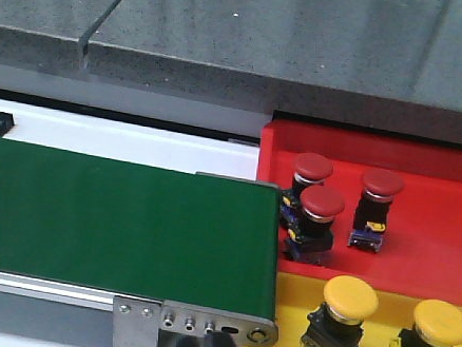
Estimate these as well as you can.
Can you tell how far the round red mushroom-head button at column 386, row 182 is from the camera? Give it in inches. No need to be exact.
18 in
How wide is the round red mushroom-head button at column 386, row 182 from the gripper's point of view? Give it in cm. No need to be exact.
4 cm
